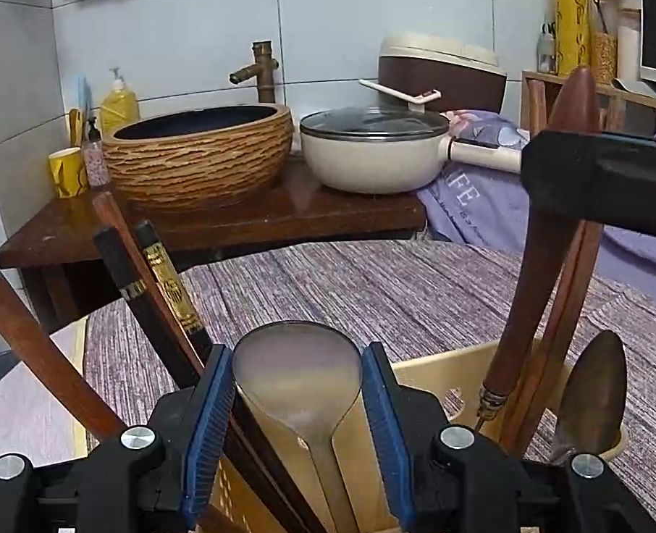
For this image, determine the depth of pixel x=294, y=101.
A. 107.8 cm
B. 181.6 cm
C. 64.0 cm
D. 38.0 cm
A
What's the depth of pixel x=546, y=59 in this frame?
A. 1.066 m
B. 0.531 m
A
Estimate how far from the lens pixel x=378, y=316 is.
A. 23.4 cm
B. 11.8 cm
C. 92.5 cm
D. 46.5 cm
D
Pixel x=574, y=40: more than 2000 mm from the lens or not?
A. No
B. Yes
A
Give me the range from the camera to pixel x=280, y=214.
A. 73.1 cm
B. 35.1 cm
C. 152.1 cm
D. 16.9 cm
A
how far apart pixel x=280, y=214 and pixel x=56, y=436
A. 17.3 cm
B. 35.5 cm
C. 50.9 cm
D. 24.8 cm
C
